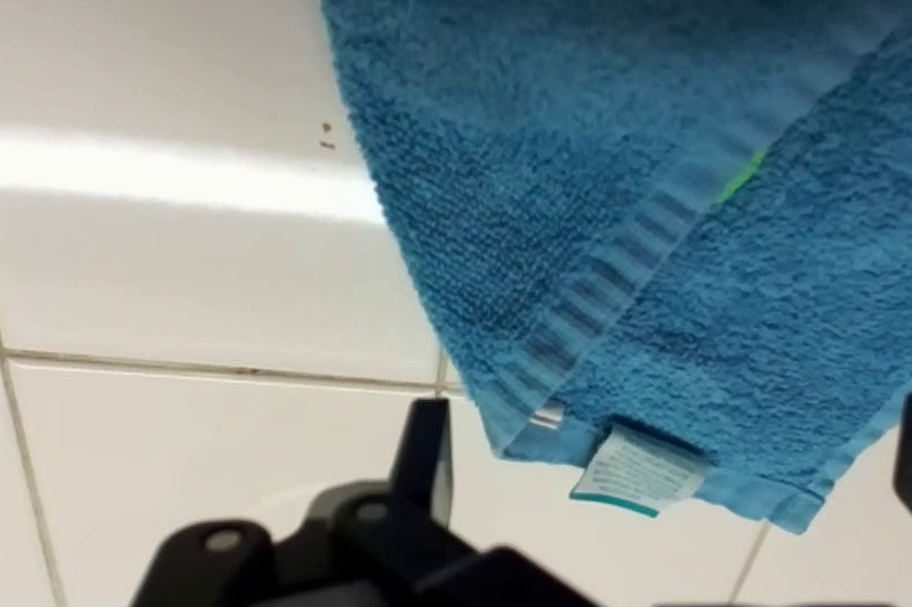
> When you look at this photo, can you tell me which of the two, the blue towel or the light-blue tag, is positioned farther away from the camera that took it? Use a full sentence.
Checking the blue towel against the light-blue tag, the farther from the camera turns out to be the light-blue tag.
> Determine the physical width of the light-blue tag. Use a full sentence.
In reality, the light-blue tag is 0.032 m wide.
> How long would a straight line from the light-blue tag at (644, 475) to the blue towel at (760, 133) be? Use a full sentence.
The distance separating the light-blue tag at (644, 475) and the blue towel at (760, 133) is roughly 0.108 m.
